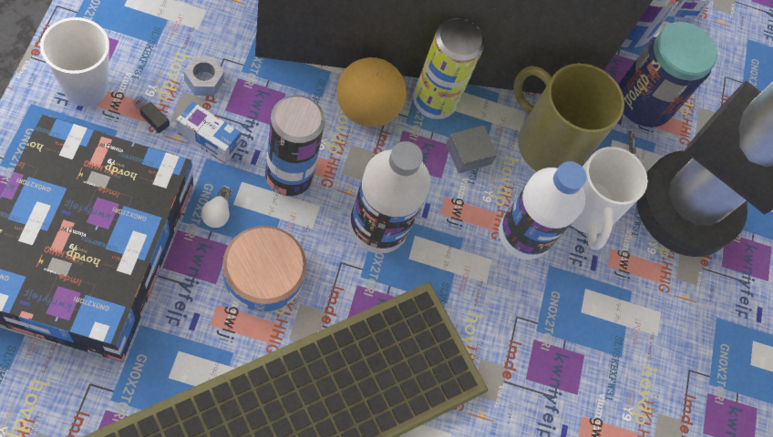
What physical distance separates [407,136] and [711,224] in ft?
1.178

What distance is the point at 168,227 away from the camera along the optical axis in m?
0.930

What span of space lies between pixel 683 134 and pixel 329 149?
438mm

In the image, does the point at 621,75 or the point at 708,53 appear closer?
the point at 708,53

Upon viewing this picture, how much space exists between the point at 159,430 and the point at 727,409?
0.597m

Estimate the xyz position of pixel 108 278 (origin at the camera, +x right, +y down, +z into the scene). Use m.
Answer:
(-0.266, 0.057, 0.882)

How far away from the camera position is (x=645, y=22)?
3.652ft

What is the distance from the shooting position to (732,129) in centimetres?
90.7

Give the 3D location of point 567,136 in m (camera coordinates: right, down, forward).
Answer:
(0.195, -0.089, 0.993)

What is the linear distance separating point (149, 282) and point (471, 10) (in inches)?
17.19

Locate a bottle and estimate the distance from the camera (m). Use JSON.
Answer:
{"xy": [389, 198], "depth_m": 0.890}

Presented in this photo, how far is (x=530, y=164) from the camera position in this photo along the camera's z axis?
1.074 metres

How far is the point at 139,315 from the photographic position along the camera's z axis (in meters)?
0.925

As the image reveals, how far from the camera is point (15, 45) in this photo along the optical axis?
2036mm

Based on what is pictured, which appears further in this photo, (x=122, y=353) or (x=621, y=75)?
(x=621, y=75)

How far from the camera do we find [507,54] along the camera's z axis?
104.7cm

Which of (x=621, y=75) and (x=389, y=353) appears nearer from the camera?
(x=389, y=353)

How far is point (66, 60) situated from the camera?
39.42 inches
